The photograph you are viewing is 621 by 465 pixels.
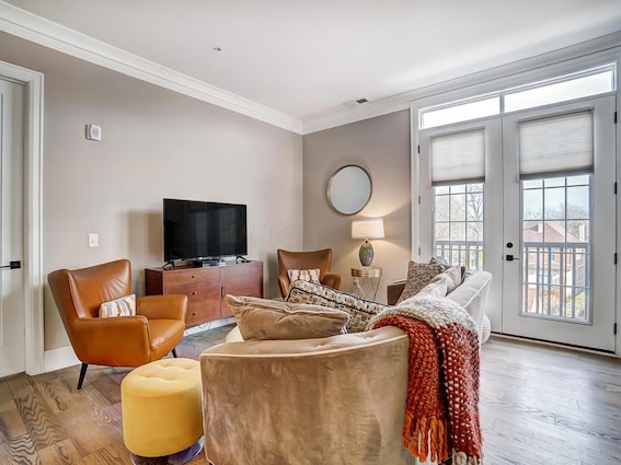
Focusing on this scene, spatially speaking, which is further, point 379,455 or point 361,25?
point 361,25

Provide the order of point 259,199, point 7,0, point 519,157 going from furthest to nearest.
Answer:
1. point 259,199
2. point 519,157
3. point 7,0

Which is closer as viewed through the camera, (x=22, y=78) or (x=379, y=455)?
(x=379, y=455)

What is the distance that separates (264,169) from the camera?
4.50 meters

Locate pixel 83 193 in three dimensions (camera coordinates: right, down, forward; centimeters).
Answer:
(-200, -35, 280)

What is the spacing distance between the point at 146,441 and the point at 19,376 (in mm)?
1785

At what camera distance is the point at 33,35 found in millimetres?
2500

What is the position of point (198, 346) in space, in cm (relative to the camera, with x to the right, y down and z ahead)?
(-113, 115, 325)

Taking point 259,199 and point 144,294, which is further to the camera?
point 259,199

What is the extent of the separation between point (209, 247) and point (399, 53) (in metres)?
2.73

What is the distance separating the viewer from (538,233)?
3326mm

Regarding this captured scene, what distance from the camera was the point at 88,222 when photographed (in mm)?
2823

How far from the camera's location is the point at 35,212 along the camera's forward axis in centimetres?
251

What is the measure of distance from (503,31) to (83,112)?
3.70 meters

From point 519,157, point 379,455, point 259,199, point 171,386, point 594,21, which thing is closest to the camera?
point 379,455

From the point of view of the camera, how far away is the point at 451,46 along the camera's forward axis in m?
3.06

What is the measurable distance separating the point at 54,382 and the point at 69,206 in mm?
1408

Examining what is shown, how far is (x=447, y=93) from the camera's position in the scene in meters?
3.78

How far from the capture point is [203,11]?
244cm

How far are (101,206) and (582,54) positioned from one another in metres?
4.61

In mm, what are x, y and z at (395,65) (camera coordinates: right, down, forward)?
(869, -1718, 3368)

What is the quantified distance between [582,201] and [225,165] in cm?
373

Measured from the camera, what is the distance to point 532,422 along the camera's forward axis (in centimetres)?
198
